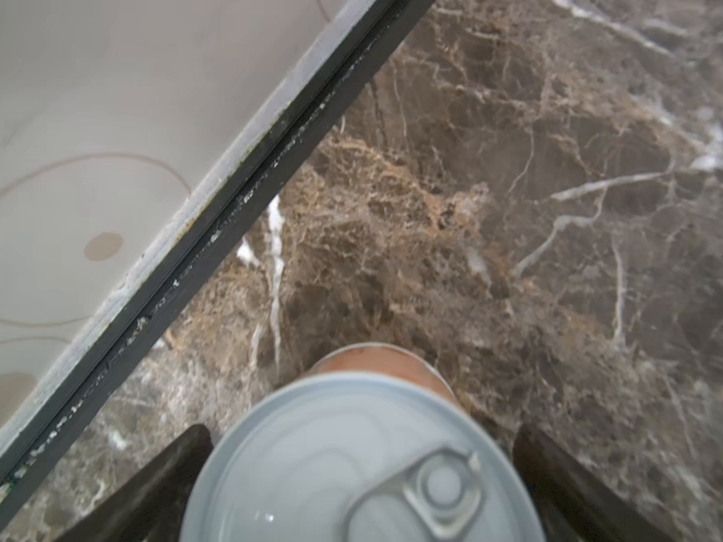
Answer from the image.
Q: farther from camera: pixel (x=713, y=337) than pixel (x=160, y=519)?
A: yes
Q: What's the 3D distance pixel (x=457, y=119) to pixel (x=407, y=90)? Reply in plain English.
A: Roughly 2.5 cm in a straight line.
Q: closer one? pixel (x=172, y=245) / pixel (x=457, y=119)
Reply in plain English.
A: That would be pixel (x=457, y=119).
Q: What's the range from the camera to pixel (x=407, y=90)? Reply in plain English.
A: About 13.7 cm from the camera.
